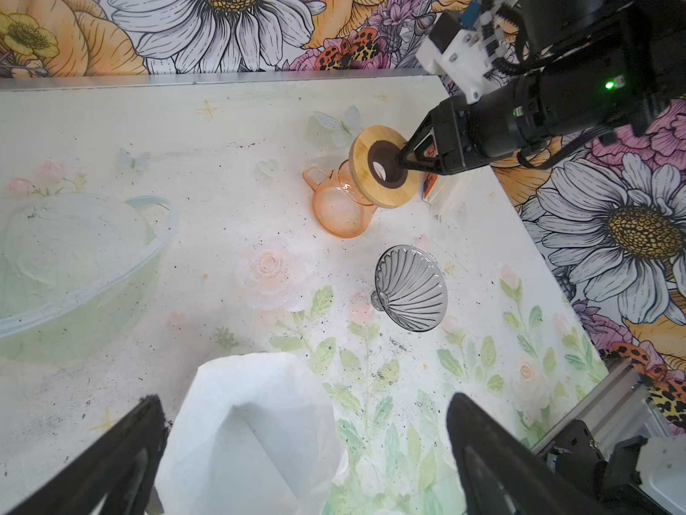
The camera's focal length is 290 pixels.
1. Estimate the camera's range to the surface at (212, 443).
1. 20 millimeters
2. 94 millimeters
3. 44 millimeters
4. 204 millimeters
4
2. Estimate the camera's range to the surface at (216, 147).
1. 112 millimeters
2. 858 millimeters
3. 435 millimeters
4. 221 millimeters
3
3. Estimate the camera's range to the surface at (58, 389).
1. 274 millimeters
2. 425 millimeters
1
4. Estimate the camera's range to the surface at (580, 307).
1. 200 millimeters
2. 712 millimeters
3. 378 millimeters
2
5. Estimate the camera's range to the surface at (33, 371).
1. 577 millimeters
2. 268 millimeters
2
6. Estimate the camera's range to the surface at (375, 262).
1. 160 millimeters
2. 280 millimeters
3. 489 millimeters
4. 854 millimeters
3
